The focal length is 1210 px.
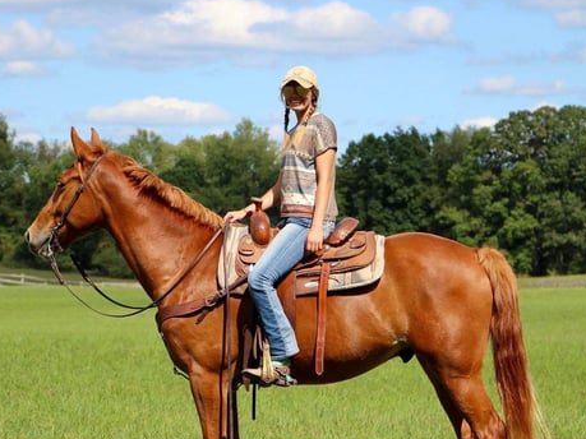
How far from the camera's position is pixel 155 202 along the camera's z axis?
9.36 meters

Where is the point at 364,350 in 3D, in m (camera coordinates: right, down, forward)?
(0.52, 0.96, 8.84)

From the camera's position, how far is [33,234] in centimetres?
924

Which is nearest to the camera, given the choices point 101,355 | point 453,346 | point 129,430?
point 453,346

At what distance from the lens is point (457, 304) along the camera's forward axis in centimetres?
873

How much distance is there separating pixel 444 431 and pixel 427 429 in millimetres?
299

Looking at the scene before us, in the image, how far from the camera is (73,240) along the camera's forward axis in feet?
31.0

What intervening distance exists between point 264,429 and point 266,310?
6220mm

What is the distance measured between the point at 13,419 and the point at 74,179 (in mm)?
7260

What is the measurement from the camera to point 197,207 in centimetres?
931

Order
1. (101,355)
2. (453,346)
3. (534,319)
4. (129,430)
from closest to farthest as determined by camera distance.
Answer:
1. (453,346)
2. (129,430)
3. (101,355)
4. (534,319)

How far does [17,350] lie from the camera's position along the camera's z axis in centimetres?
2698

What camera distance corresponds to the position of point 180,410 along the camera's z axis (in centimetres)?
1689

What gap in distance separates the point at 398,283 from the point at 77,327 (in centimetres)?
3048

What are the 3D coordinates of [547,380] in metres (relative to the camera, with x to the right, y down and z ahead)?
(4.48, 2.85, 21.33)

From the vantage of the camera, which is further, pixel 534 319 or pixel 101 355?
pixel 534 319

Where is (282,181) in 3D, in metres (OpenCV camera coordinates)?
(-0.07, -0.27, 8.67)

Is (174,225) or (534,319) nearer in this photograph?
(174,225)

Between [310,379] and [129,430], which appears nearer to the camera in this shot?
[310,379]

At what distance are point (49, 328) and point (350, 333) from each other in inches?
1158

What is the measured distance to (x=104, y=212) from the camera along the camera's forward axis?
9392mm

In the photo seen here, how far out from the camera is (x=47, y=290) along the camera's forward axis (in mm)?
71702

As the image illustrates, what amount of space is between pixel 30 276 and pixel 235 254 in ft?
237
